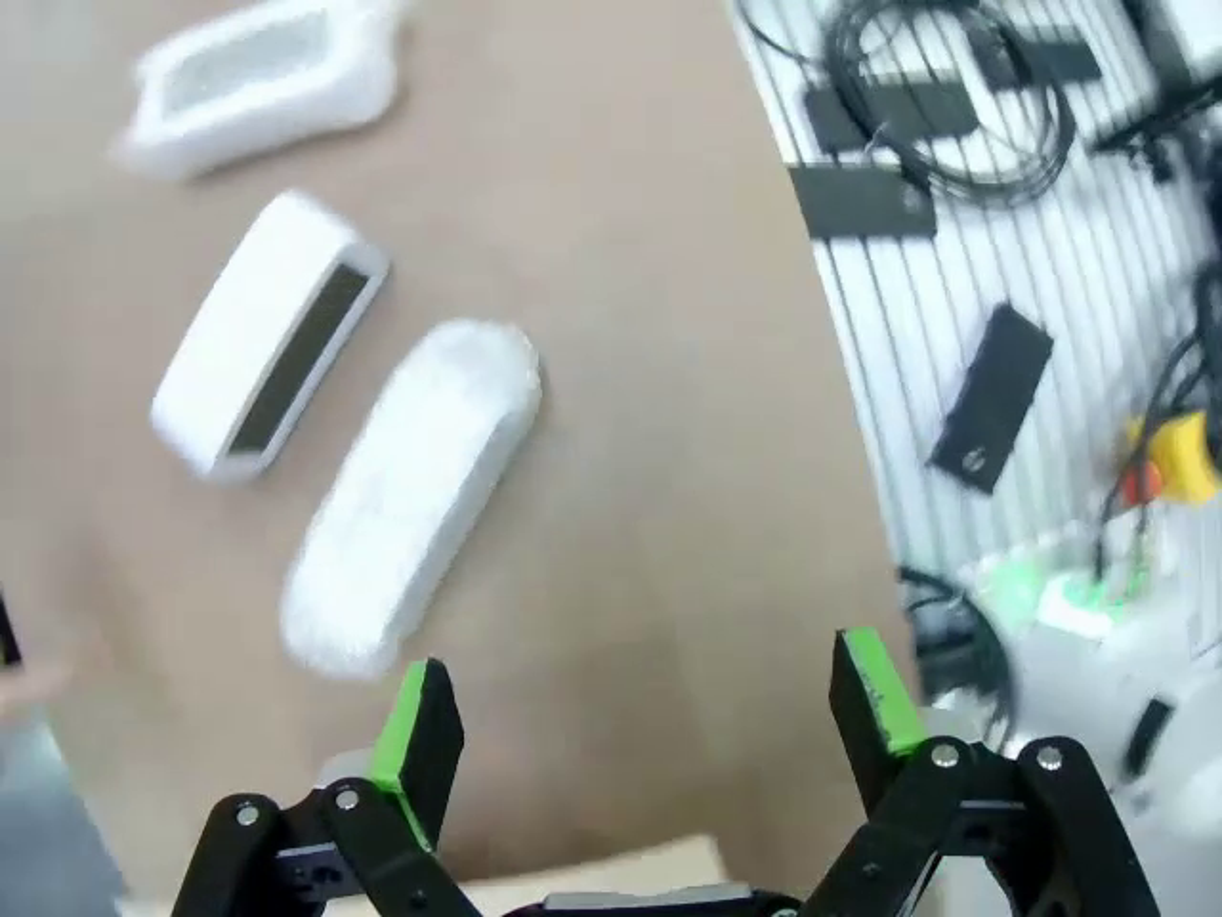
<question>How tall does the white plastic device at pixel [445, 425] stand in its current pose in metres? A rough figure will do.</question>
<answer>0.08 m.</answer>
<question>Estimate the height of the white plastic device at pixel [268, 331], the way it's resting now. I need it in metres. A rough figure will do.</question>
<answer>0.07 m.</answer>
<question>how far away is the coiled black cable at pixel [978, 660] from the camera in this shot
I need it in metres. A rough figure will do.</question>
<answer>0.47 m.</answer>
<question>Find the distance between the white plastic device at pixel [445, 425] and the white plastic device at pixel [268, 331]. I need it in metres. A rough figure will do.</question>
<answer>0.10 m.</answer>
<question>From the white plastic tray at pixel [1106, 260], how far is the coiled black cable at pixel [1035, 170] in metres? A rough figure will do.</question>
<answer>0.11 m.</answer>
